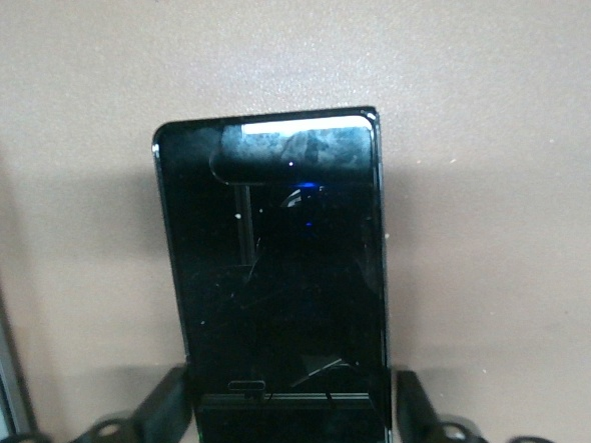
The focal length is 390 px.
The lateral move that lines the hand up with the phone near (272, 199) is 0.5 cm to the left.
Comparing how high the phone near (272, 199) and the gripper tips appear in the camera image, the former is higher.
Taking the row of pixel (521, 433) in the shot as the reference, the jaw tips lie above it.
